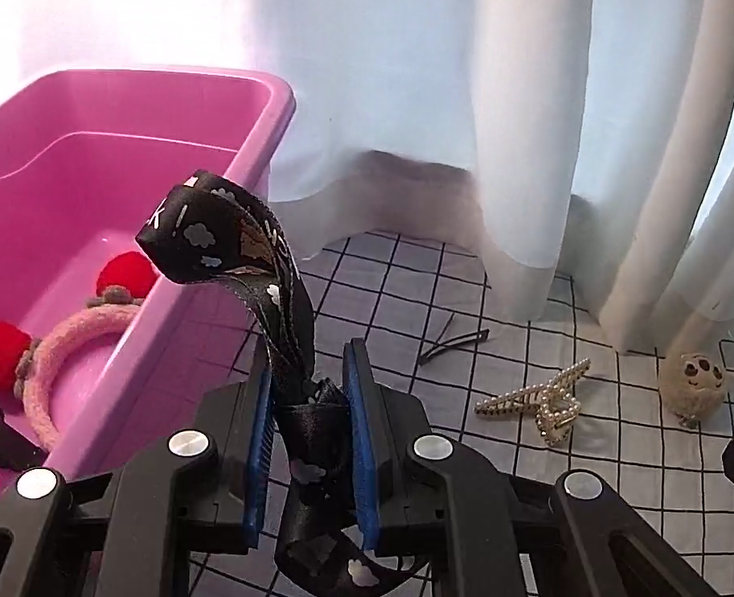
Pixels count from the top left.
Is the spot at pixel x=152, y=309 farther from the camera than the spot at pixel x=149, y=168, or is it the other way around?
The spot at pixel x=149, y=168
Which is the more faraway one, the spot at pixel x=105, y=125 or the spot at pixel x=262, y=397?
The spot at pixel x=105, y=125
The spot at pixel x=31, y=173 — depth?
0.347 m
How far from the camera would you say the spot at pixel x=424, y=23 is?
0.355 m
